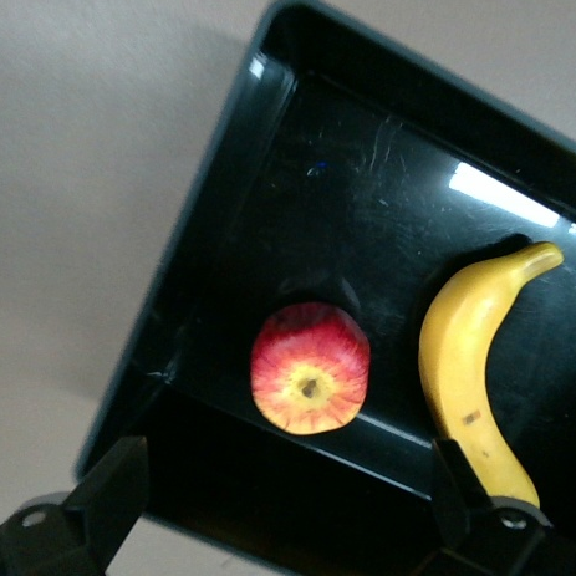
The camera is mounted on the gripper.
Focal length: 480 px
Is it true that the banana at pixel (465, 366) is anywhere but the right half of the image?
No.
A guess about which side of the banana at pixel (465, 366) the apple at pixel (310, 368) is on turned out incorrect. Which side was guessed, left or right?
Right.
